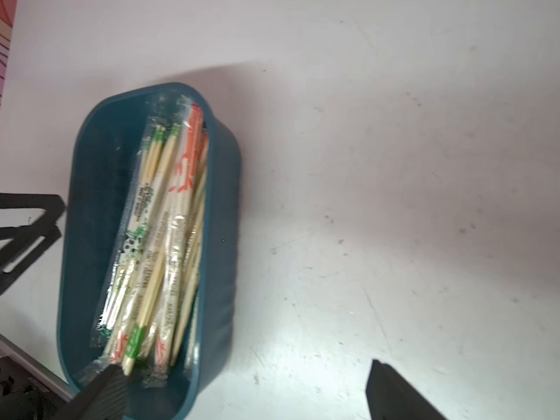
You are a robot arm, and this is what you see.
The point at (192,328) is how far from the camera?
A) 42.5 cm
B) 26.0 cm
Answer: B
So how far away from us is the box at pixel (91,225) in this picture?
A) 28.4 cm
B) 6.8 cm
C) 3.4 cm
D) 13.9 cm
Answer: A
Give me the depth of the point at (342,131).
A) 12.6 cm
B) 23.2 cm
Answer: B
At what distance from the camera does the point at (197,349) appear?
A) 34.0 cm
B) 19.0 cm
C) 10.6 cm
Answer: B
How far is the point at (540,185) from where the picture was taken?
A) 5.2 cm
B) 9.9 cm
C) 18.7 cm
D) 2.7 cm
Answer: C
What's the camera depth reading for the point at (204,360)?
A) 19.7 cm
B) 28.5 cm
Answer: A
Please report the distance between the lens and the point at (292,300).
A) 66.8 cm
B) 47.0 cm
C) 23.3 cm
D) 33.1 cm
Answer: C
